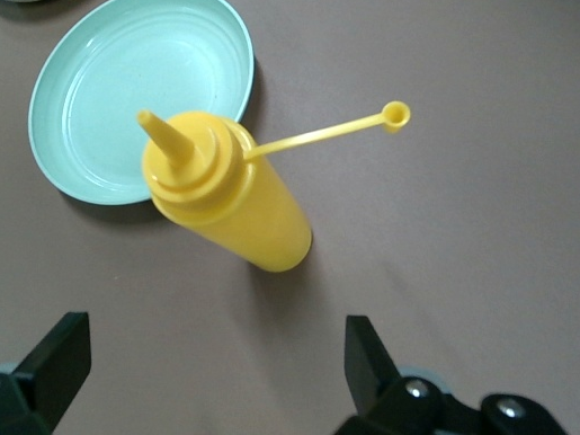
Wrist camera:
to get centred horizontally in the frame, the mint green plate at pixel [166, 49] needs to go right.
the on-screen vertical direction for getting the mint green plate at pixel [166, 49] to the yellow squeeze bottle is down
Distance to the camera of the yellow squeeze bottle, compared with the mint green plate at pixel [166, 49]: closer.
